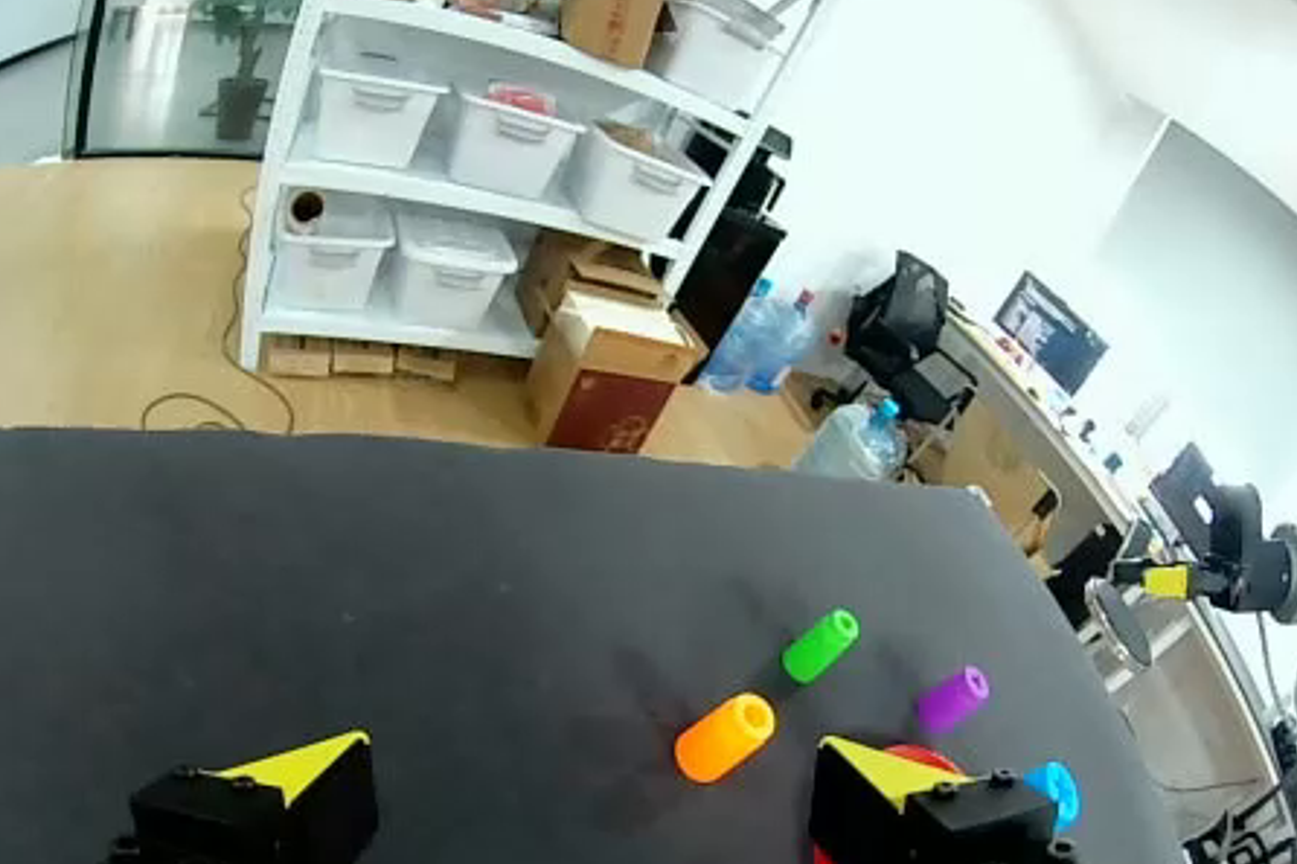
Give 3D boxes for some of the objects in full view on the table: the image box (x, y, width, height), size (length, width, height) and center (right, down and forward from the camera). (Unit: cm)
1. orange plastic cup: [675, 692, 101, 91], [3.2, 2.8, 4.7], [4.0, 15.9, 28.7] cm

